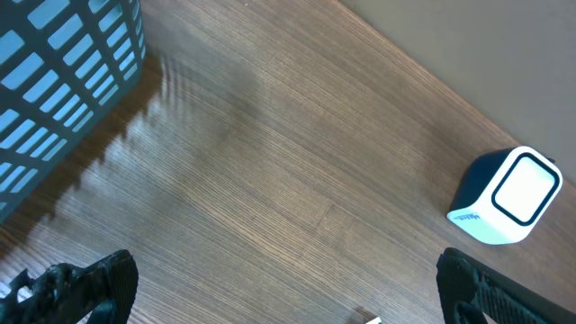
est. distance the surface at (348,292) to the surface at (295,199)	136 millimeters
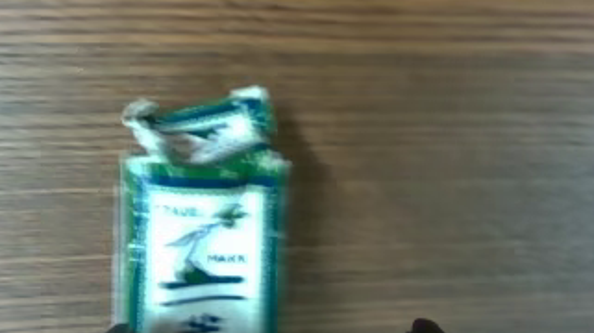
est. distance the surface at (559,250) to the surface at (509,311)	20 millimeters
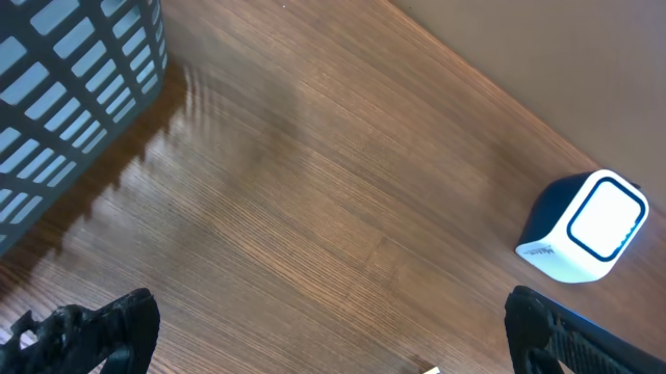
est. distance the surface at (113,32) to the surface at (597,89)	512 millimeters
